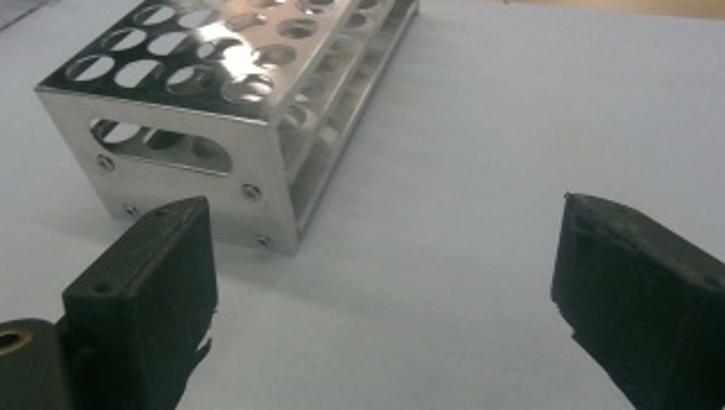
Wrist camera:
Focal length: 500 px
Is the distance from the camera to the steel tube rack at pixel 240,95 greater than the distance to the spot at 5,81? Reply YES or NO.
NO

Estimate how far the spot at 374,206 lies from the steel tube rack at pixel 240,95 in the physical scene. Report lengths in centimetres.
My estimate is 8.8 centimetres.

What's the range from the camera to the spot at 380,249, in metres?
About 0.225 metres.

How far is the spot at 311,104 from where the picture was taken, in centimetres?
23.0 centimetres.

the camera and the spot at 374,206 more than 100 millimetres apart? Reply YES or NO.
YES

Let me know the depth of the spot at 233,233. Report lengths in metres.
It's about 0.225 metres away.

